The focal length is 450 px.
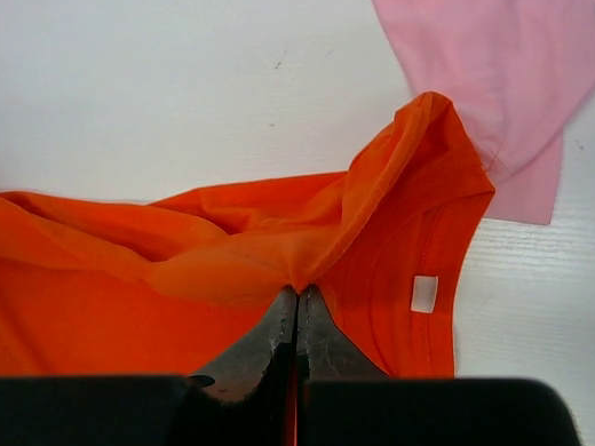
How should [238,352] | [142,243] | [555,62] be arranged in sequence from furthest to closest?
1. [142,243]
2. [555,62]
3. [238,352]

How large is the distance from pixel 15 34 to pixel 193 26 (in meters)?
0.198

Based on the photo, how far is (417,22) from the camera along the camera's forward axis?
339 millimetres

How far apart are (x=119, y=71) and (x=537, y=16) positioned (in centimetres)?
35.0

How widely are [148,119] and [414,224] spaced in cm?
25.2

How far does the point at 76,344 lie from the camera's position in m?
0.413

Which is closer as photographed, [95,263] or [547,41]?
[547,41]

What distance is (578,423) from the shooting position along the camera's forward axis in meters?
0.291

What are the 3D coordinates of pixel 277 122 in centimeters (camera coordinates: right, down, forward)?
(-1.6, -8.2, 37.4)

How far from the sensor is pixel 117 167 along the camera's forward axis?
1.361 feet

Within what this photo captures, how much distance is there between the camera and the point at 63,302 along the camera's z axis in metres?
0.422

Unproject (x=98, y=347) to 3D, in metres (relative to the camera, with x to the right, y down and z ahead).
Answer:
(-0.177, 0.111, 0.406)

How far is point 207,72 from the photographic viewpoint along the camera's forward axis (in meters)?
0.397

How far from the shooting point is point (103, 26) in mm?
434

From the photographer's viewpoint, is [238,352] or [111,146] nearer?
[238,352]

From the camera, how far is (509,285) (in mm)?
311

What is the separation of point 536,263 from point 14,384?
0.332m

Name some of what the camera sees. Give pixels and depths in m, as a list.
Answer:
- white label [425,293]: 0.321 m
